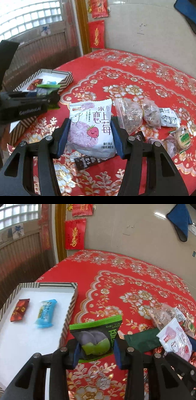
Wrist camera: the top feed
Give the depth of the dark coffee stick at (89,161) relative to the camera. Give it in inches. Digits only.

5.7

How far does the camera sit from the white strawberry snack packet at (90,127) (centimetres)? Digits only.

10.4

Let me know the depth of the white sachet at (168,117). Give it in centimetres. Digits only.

17.9

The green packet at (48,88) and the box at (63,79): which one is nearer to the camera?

green packet

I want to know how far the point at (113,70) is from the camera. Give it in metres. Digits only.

0.391

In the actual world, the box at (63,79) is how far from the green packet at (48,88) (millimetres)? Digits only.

133

